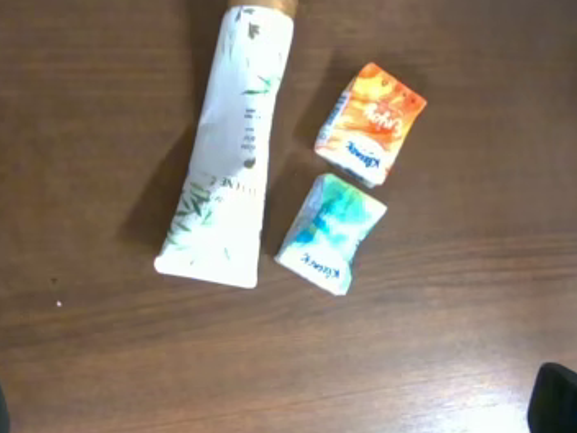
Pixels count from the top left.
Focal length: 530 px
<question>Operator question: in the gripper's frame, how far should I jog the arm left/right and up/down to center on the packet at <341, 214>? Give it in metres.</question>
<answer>right 0.048 m and down 0.091 m</answer>
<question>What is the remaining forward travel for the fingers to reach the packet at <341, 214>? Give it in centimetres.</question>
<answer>approx. 25.7 cm</answer>
